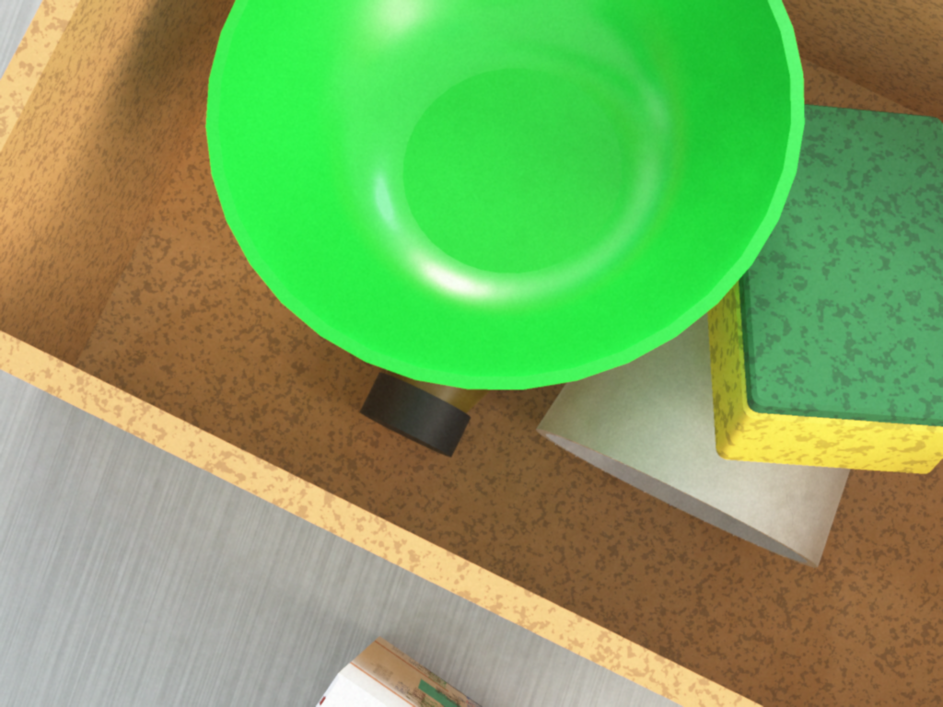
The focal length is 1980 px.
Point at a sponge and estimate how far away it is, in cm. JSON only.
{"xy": [842, 306], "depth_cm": 47.3}
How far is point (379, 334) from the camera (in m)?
0.474
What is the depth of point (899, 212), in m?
0.489
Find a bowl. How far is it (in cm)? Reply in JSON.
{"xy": [503, 172], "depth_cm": 50.8}
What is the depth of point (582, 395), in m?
0.537
